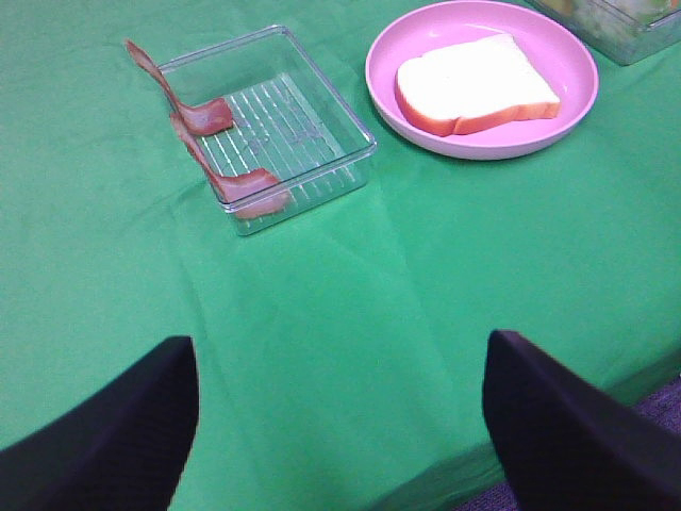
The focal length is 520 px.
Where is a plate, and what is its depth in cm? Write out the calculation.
Position in the image: (557, 53)
Opposite edges: (366, 79), (597, 79)
Size in the image = 597 - 366 = 231 px
Actual size ≈ 20.7 cm
Distance = focal length × actual size / size in the image = 520 × 20.7 / 231 = 46.6 cm
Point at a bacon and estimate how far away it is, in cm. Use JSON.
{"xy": [209, 117], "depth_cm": 50.4}
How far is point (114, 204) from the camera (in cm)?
45.5
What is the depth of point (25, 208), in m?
0.456
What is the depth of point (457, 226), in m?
0.427
